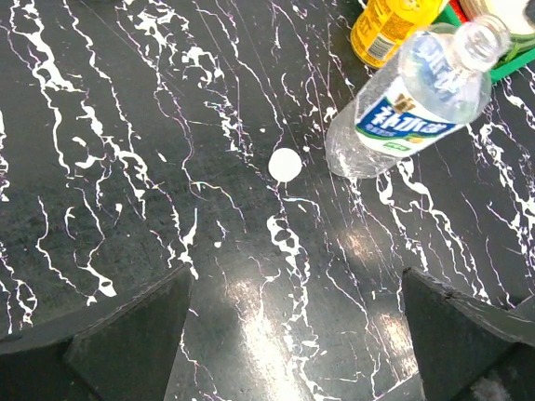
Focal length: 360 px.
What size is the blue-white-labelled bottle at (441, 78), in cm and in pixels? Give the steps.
True size: about 18.6 cm
Opposite edges: (349, 177), (497, 19)
Apparent size = sqrt((497 - 349)^2 + (177 - 19)^2) = 216 px
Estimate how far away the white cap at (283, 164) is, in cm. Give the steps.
True size: about 3.3 cm
Opposite edges: (272, 176), (296, 153)
Apparent size = sqrt((296 - 272)^2 + (176 - 153)^2) = 33 px
Depth = focal length * true size / apparent size = 360 * 3.3 / 33 = 36.0 cm
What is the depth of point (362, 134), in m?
0.305
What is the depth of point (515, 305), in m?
0.425
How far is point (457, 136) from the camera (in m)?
0.450
